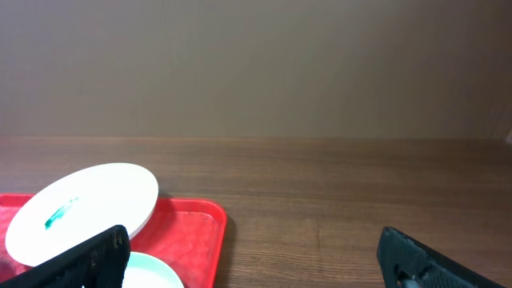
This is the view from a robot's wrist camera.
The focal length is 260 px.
For the white plate at [80, 212], what's the left/right correction for the gripper?
A) left by 25.5 centimetres
B) right by 25.5 centimetres
Answer:
A)
How far ahead of your fingertips is the white plate at [80, 212], counting only the way the gripper faces?
A) 22.6 centimetres
B) 46.8 centimetres
Answer:
A)
My fingers vs the tray at [192, 232]: how far apart, left to right?
A) right by 8.4 centimetres
B) left by 8.4 centimetres
Answer:
B)
